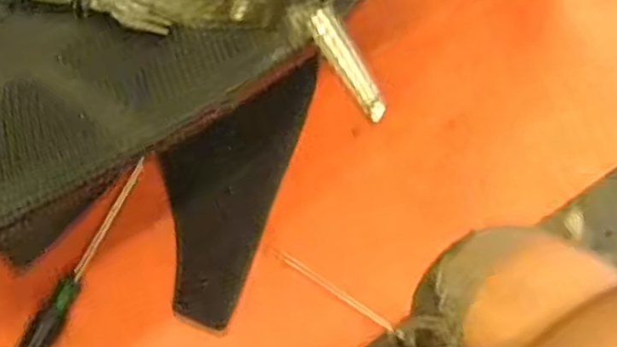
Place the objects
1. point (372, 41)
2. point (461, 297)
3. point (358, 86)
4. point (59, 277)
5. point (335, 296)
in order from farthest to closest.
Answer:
point (372, 41) → point (335, 296) → point (59, 277) → point (358, 86) → point (461, 297)

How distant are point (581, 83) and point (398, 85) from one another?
8.87 inches

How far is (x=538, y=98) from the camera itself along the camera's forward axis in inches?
33.74

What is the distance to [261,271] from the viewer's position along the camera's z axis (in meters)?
0.744

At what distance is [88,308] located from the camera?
0.675 metres

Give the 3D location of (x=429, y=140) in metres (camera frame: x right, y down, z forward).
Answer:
(0.141, -0.041, 0.835)

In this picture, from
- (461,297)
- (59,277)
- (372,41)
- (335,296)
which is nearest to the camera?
(461,297)

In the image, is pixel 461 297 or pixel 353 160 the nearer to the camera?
pixel 461 297

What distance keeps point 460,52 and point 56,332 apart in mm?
585

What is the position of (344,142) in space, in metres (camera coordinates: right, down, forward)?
(0.039, -0.038, 0.810)

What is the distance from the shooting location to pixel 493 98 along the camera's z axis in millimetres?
854

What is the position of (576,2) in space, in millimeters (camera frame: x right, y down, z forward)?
(335, -221, 909)

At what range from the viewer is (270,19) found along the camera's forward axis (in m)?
0.542

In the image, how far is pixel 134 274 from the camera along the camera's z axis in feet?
2.304

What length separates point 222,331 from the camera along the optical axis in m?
0.710

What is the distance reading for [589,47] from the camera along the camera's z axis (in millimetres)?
891

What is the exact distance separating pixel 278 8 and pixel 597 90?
498 mm

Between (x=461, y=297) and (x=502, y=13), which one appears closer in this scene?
(x=461, y=297)

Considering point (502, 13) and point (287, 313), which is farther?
point (502, 13)

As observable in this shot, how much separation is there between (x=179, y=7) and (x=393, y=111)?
0.369 meters

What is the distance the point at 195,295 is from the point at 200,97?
279 millimetres

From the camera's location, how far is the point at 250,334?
718 millimetres

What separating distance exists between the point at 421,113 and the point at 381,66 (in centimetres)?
7.5
